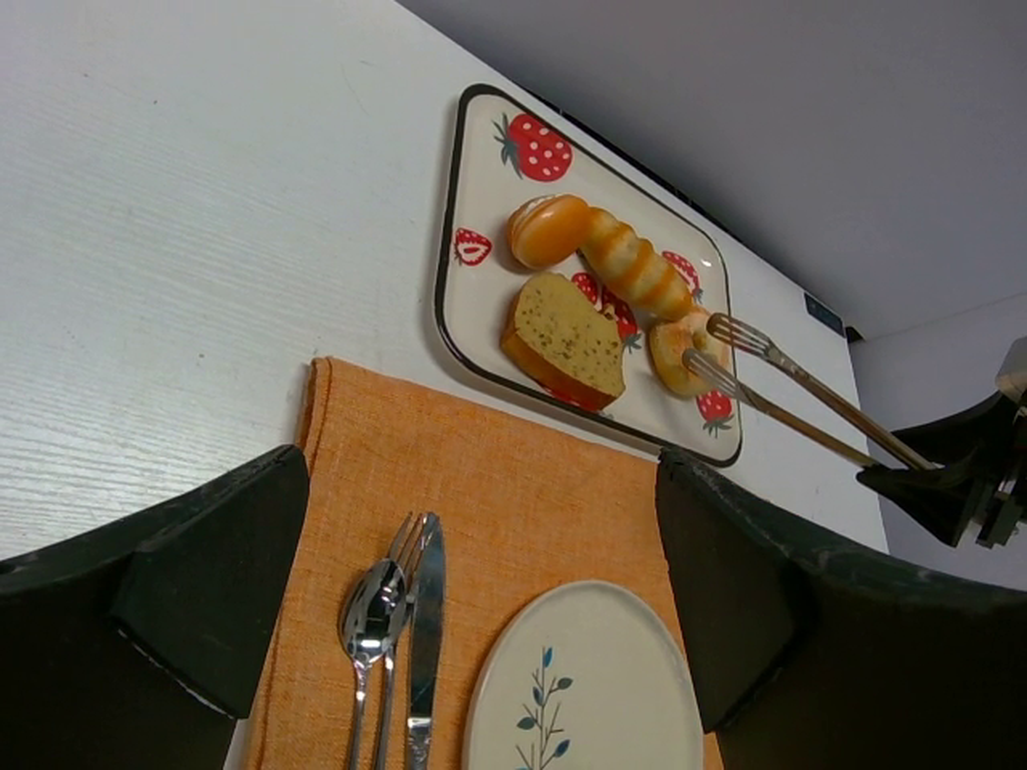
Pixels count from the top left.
How wide do my fingers need to spread to hold the slice at [565, 339]?
1: 6 cm
2: 11 cm
3: 4 cm
4: 2 cm
Answer:
2: 11 cm
In this picture, how far from the camera is the slice at [565, 339]?
1: 68 cm
2: 99 cm
3: 32 cm
4: 47 cm
Answer:
4: 47 cm
Guess how far the doughnut at [676, 358] is from the lens.
1: 115 cm
2: 56 cm
Answer:
2: 56 cm
